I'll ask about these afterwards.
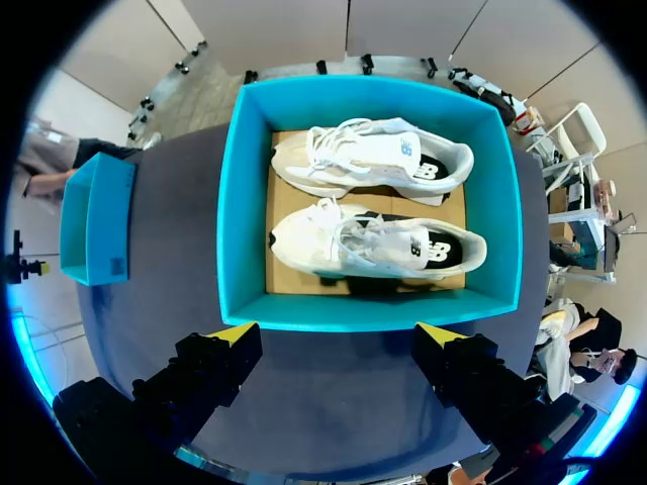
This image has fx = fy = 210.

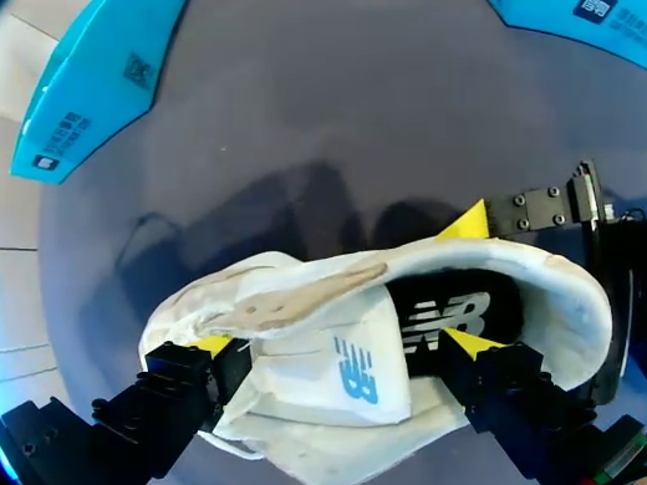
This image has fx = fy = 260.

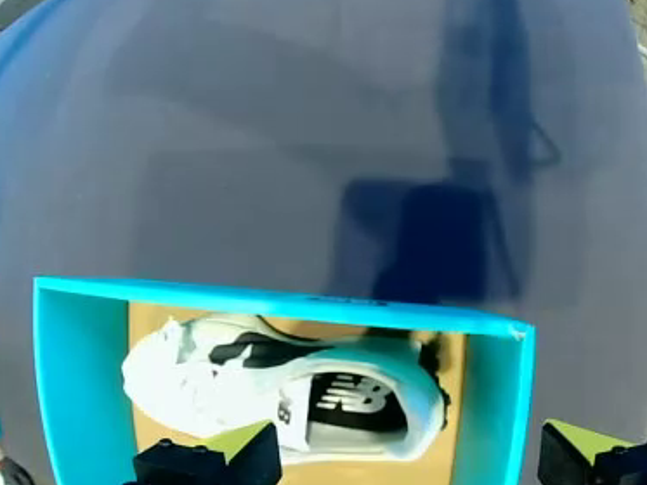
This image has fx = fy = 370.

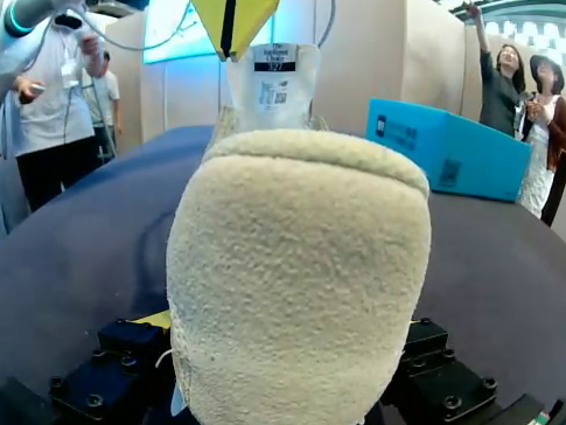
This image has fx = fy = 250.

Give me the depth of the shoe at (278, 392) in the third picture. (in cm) 22.8
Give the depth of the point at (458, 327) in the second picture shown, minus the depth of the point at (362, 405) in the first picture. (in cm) -21.6
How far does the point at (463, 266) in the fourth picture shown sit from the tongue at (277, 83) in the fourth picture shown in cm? 24.2
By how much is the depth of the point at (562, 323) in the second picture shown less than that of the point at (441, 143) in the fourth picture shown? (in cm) 26.9
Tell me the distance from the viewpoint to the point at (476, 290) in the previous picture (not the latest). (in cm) 31.1
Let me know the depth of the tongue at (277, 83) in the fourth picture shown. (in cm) 16.9
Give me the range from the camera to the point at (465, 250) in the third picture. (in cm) 31.8
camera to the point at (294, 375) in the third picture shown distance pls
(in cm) 23.0
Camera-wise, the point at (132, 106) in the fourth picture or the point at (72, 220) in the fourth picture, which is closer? point at (72, 220) in the fourth picture
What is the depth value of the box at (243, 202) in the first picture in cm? 24.6
